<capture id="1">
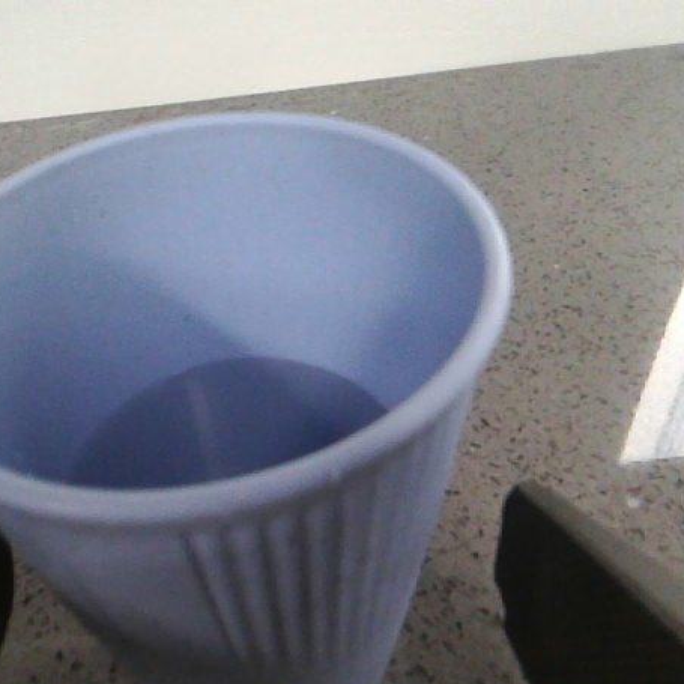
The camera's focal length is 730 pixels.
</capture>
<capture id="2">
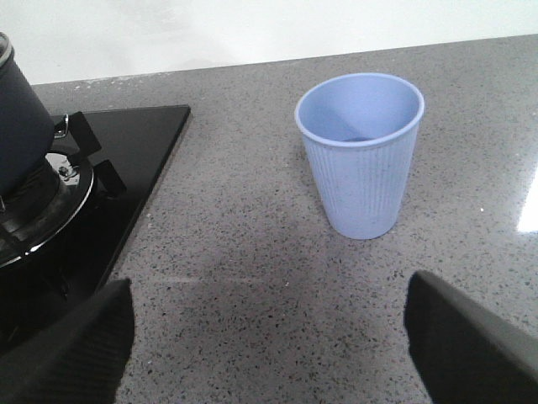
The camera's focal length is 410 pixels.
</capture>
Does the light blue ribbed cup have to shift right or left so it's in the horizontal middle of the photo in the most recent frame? left
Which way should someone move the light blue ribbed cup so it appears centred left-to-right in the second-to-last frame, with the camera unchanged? right
